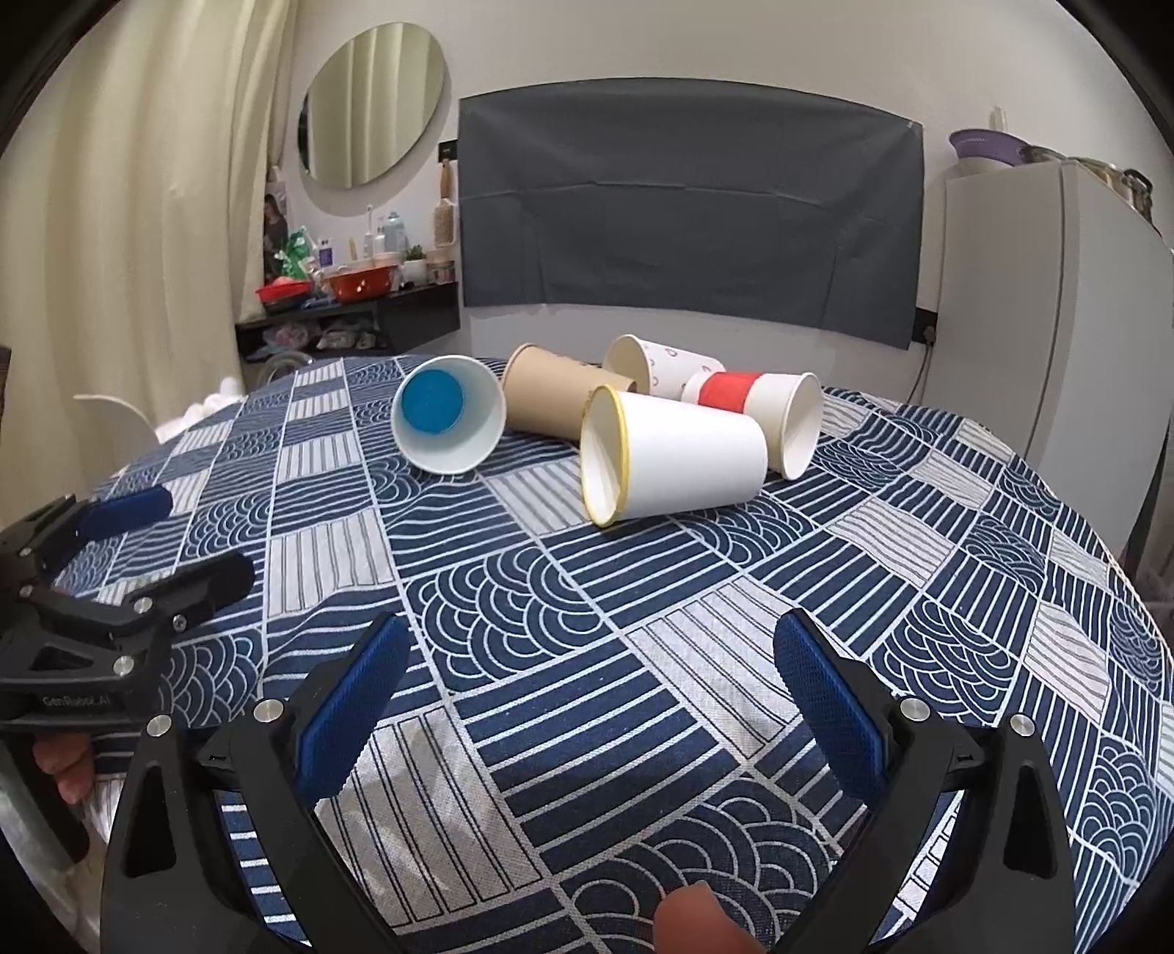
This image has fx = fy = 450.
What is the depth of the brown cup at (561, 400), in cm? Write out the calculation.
Physical size ≈ 5.7 cm
Endpoints: (549, 435), (576, 360)
Size in the image = √((576 − 549)² + (435 − 360)²) = 80 px
Distance from the camera = focal length × physical size / size in the image = 450 × 5.7 / 80 = 32.1 cm
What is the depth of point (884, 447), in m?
0.35
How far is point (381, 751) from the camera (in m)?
0.12
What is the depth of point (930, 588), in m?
0.19
